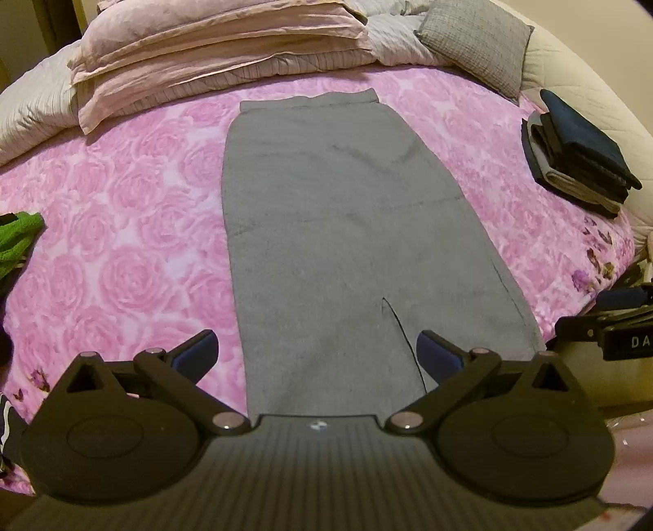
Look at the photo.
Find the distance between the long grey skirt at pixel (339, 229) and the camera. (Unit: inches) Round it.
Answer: 20 in
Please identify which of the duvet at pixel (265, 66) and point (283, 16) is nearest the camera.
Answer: Point (283, 16)
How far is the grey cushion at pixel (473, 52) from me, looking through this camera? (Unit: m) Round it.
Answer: 0.73 m
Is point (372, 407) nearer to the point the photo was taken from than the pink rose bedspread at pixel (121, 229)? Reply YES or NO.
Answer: YES
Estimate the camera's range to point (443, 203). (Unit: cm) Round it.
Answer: 55 cm
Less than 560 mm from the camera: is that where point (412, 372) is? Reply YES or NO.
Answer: YES
